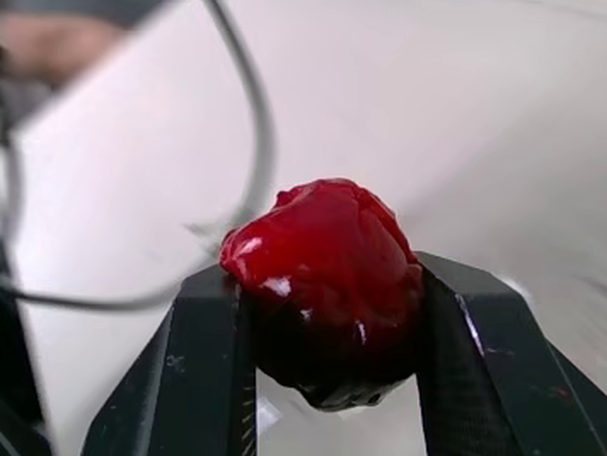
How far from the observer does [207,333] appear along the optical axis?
7.1 centimetres

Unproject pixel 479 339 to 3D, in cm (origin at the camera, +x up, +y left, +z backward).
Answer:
(-1.1, -1.8, -7.0)

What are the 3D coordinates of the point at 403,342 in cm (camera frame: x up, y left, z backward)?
(-1.4, -1.2, -8.3)

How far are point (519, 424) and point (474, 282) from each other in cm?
2.4

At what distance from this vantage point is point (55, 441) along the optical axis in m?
0.375

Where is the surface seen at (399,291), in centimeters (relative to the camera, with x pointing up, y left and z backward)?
(-0.8, -1.2, -8.4)

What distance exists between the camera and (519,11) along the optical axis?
40.6 centimetres

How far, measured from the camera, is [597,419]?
0.062m

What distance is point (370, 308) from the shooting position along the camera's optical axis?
0.082 meters

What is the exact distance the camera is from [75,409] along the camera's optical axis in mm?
383

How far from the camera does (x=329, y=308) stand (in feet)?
0.263

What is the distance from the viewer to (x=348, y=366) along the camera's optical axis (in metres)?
0.082

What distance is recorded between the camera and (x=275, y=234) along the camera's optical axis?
0.274 feet
